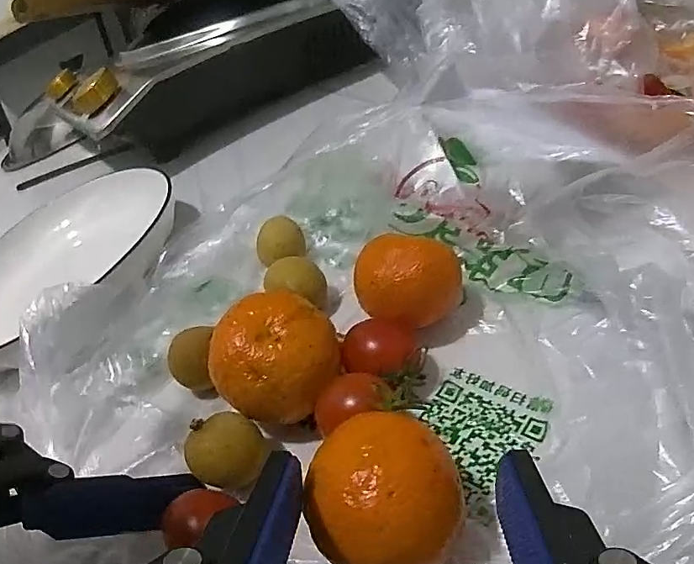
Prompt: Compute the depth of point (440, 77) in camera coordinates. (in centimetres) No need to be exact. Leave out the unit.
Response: 21

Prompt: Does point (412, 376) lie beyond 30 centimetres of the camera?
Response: No.

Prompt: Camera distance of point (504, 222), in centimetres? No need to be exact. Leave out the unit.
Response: 20

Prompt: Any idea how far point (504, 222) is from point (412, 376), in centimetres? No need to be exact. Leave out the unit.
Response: 7

